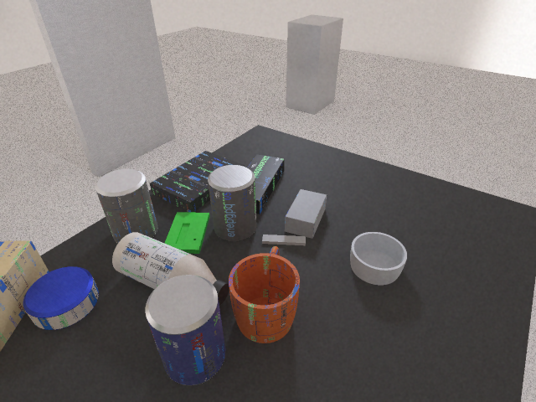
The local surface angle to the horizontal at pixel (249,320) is 88°.
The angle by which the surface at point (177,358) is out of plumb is 0°.
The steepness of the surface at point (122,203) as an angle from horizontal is 90°.
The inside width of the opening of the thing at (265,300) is 76 mm.
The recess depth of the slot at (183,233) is 4 mm.
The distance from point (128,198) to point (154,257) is 108 mm.
